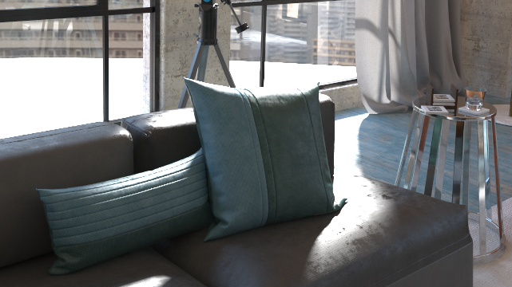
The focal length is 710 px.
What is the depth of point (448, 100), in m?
2.939
